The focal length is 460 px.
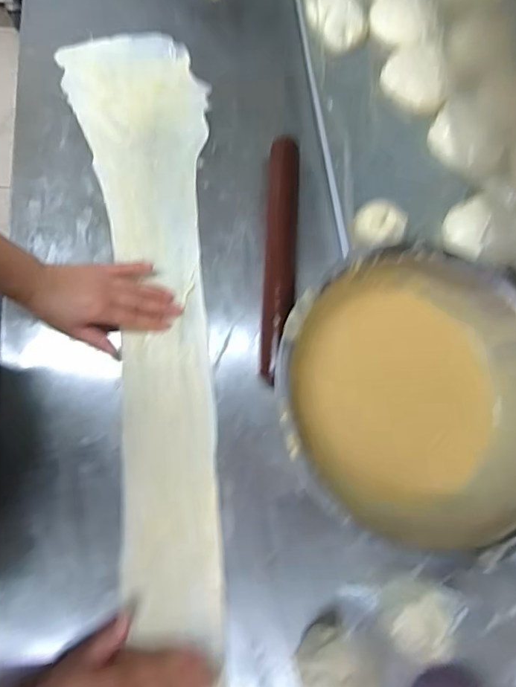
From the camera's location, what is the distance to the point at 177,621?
1.588 feet

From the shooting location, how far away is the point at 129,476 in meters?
0.504

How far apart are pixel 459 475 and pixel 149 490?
33.0 centimetres

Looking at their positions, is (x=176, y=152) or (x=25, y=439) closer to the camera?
(x=25, y=439)

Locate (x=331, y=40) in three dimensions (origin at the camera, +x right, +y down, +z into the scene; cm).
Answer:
(10.5, -46.4, 68.5)

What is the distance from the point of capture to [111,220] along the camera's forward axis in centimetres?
56.3

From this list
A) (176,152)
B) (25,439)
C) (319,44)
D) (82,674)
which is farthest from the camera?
(319,44)

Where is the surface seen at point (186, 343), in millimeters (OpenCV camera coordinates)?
(-92, -4, 557)

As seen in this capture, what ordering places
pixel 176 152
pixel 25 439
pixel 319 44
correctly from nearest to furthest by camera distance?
pixel 25 439, pixel 176 152, pixel 319 44

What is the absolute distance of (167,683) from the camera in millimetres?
465

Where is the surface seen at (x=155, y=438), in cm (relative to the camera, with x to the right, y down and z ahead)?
(-12.0, 10.2, 51.8)

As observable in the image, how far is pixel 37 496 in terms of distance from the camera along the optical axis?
482 millimetres

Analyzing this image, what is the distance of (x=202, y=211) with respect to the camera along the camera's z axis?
591 mm

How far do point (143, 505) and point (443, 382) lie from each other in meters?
0.370

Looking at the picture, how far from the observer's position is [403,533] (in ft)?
1.632

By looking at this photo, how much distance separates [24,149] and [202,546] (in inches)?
20.82

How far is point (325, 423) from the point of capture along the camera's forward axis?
0.550 meters

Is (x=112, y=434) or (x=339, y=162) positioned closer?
(x=112, y=434)

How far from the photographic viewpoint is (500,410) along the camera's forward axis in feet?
1.844

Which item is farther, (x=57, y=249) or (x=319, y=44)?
(x=319, y=44)

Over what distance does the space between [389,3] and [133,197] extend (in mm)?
522

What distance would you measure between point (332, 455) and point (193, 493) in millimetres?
157

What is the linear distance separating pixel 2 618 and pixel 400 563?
15.37 inches
